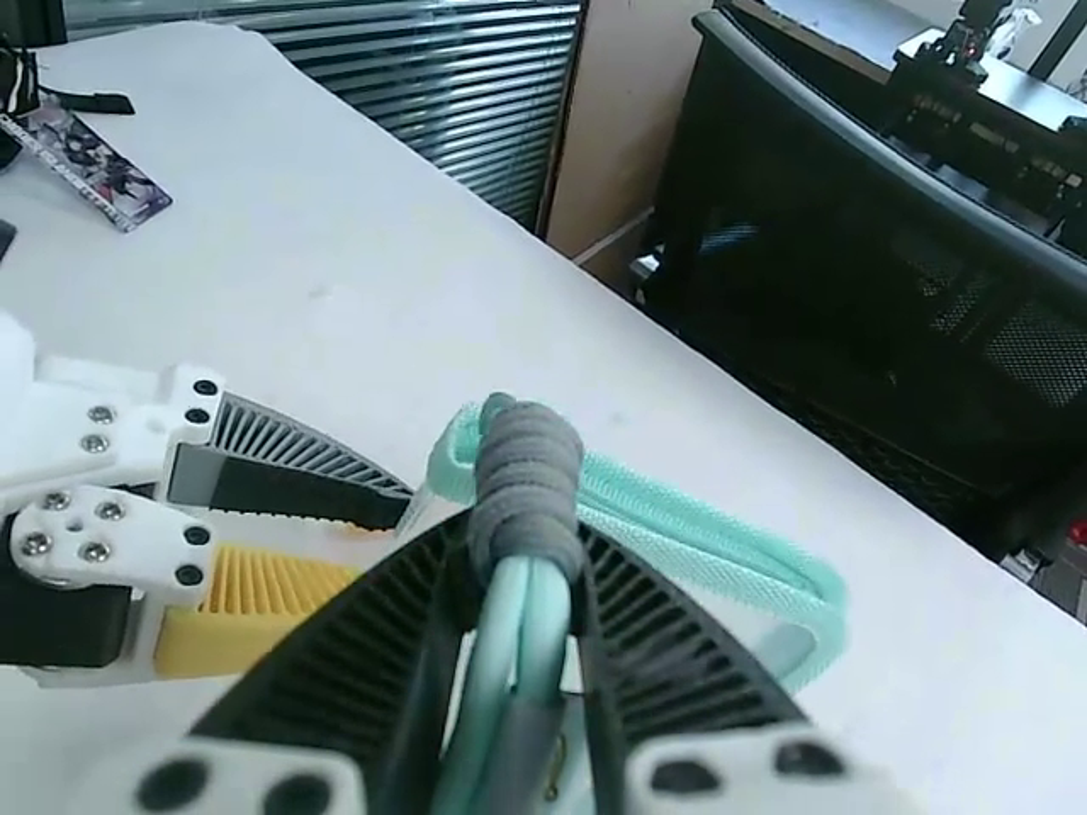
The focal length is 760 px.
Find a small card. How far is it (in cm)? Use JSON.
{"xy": [85, 162], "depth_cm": 51.0}
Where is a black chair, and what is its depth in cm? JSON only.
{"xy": [884, 289], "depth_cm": 60.2}
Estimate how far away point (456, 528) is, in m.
0.126
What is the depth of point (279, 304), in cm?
49.6
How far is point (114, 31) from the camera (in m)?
0.671
